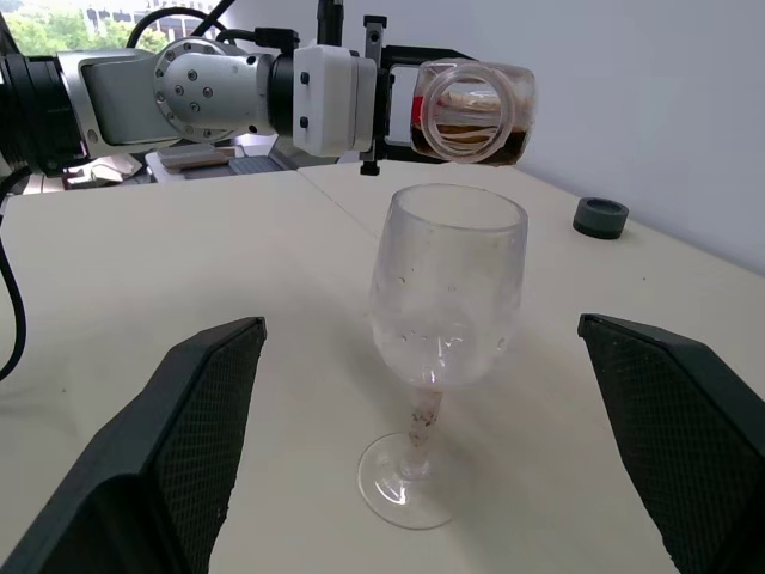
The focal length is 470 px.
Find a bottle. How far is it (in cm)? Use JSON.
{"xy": [471, 107], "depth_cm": 20.9}
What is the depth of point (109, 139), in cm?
26.7
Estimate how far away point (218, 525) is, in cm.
7.5
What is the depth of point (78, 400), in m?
0.317
